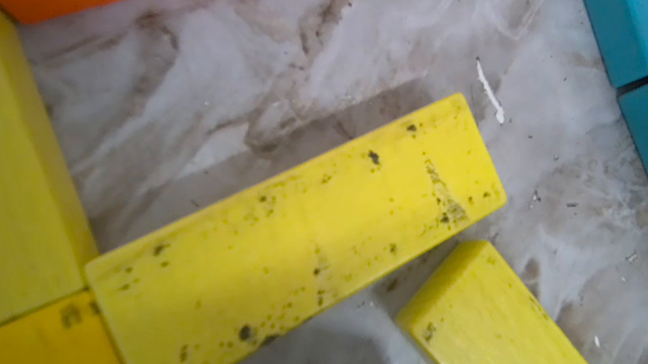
the yellow side block @ column 205, row 289 breadth: 2.8 cm
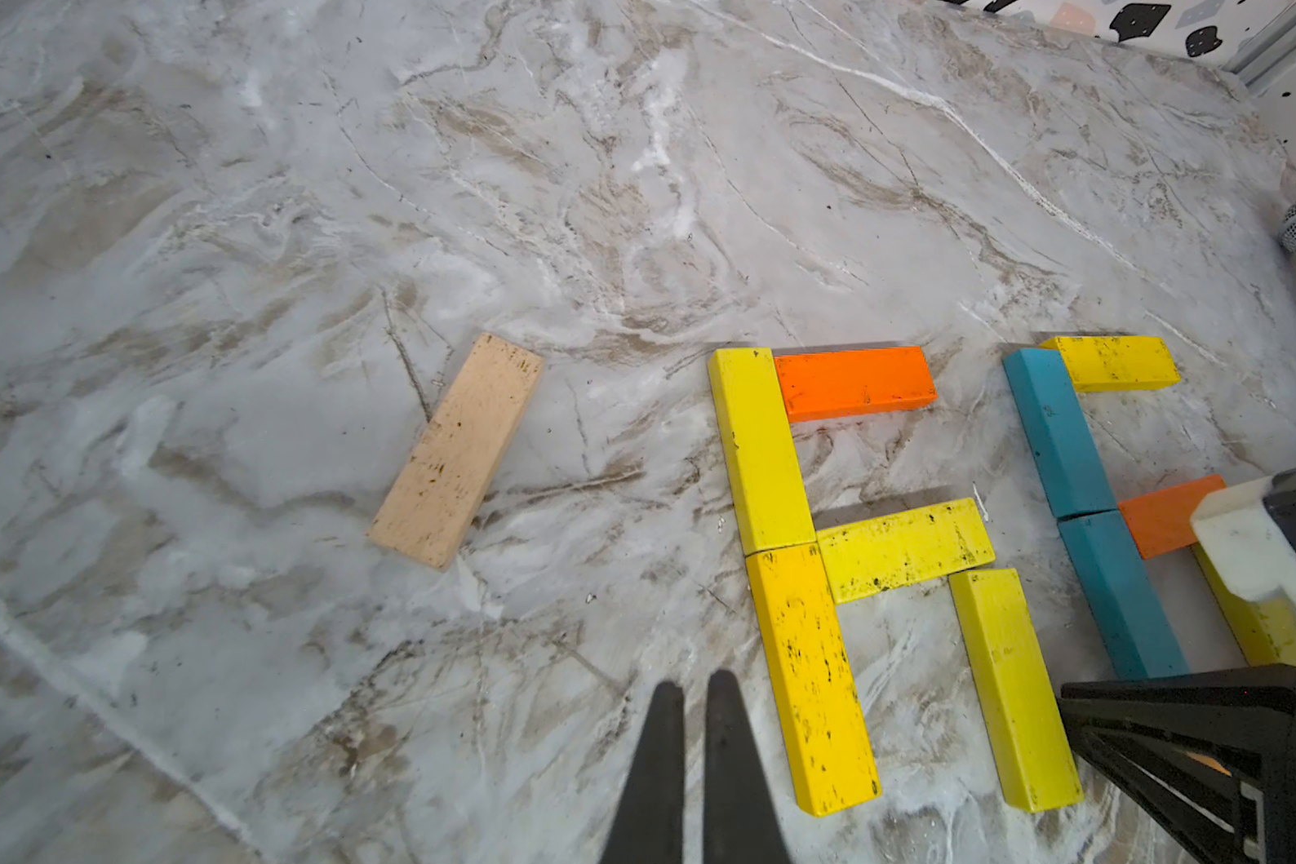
the orange block @ column 877, row 380 breadth: 3.1 cm
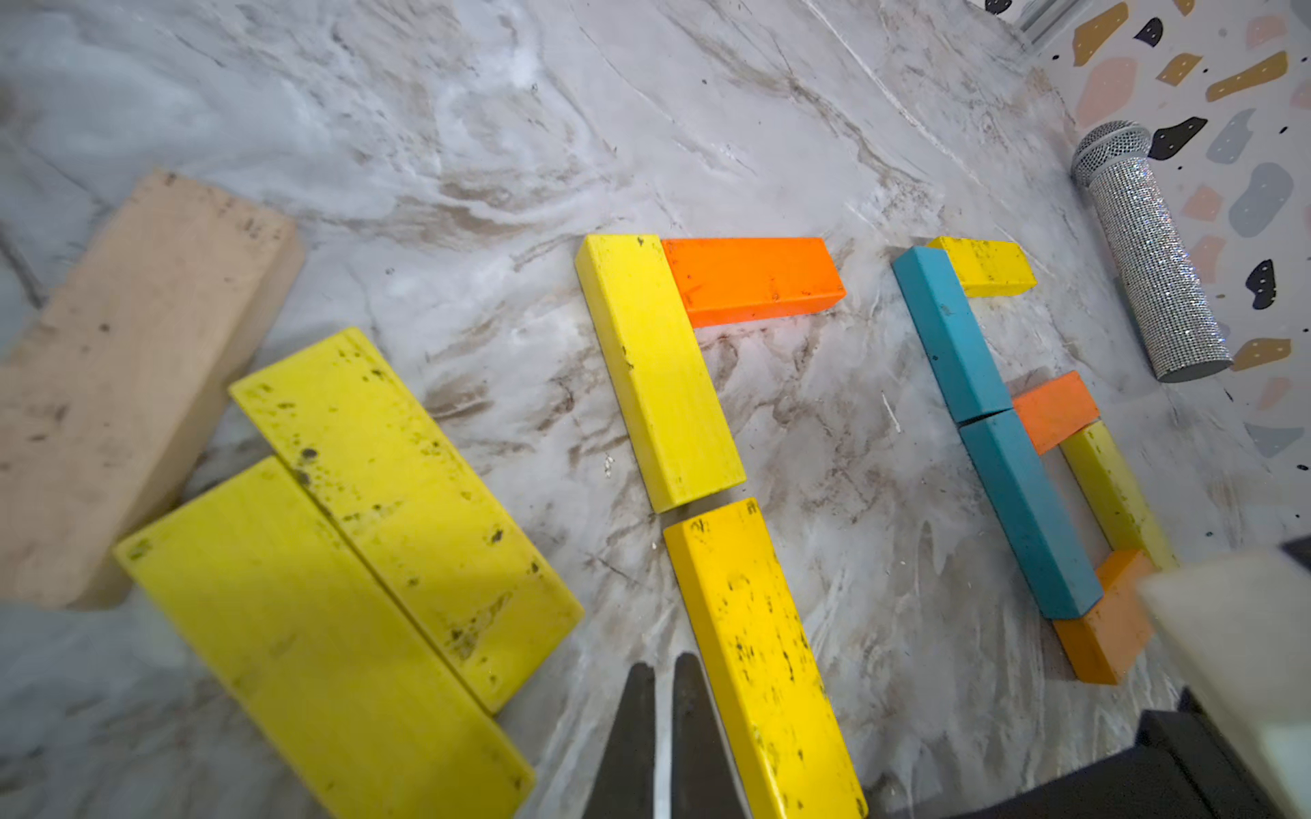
the yellow wooden plank @ column 680, row 436 breadth: 3.1 cm
